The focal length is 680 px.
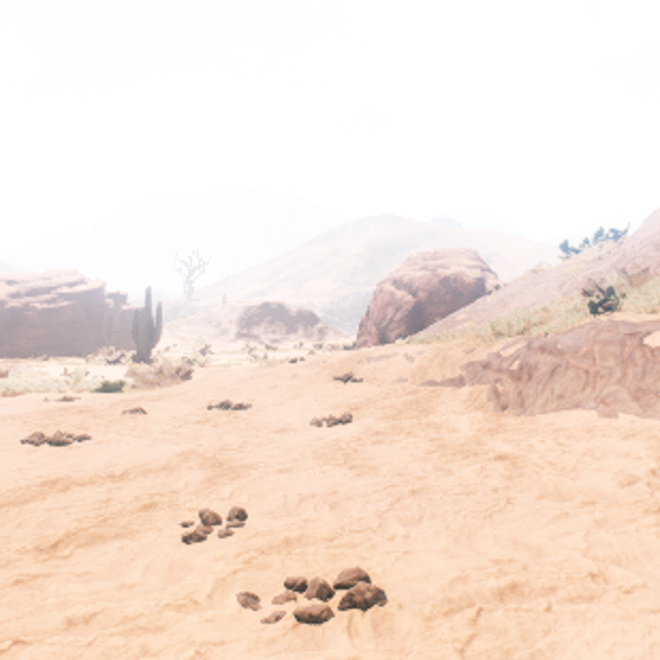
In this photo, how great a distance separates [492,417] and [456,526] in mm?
4360

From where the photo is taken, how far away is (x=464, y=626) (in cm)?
316

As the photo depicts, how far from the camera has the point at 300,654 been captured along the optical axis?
3024 mm

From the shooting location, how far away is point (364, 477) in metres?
6.11

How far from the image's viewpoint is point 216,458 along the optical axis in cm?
704

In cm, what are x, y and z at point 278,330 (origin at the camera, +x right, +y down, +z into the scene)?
(-355, -30, 5011)

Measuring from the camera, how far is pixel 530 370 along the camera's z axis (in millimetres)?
9503

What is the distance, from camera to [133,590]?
12.5 ft

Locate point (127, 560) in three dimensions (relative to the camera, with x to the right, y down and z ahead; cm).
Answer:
(-114, 126, 428)

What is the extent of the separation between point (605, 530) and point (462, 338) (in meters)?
8.16

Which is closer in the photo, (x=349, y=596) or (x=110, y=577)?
(x=349, y=596)

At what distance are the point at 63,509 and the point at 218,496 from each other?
1.12 metres

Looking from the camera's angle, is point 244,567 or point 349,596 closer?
point 349,596

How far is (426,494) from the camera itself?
552cm

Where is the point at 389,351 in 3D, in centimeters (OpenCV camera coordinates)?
(110, 31, 1255)

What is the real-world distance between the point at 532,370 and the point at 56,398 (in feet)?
30.5

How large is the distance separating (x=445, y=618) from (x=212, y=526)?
1955mm

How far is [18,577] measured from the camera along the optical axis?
393 cm

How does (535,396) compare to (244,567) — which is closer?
(244,567)

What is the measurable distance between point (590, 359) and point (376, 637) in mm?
6514

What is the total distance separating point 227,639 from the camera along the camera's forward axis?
3200mm

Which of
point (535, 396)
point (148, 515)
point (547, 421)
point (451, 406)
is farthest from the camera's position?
point (451, 406)

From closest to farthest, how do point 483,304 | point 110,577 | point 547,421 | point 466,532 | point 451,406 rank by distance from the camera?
point 110,577, point 466,532, point 547,421, point 451,406, point 483,304
